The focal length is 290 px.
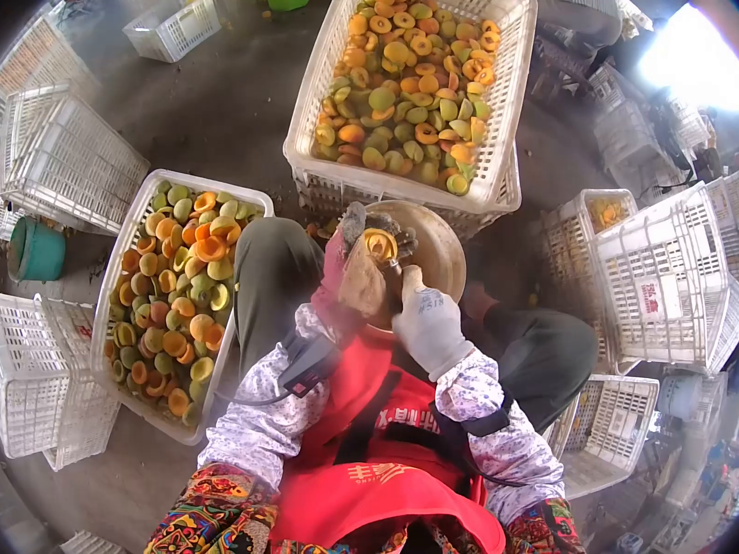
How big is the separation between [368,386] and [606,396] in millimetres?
1016

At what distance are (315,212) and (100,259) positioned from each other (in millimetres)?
796

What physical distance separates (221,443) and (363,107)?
24.35 inches

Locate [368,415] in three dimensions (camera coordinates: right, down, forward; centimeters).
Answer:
(-0.1, 18.5, 34.9)

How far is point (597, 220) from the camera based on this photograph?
605 millimetres

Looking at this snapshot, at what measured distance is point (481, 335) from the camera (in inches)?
23.75

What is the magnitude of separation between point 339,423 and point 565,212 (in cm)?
76.4

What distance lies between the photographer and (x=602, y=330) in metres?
0.56

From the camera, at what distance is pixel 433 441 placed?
343 millimetres

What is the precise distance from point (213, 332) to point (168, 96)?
996 millimetres

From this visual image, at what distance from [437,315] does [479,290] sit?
494mm

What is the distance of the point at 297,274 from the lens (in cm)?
34.7

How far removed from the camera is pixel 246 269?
13.13 inches

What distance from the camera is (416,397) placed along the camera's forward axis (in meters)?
0.39

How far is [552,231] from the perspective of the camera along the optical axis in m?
0.70

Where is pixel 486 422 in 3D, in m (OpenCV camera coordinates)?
(0.125, 0.153, 0.255)

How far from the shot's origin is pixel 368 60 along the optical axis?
463 millimetres

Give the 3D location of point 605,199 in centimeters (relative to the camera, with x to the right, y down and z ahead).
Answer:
(71.0, -24.5, 61.3)
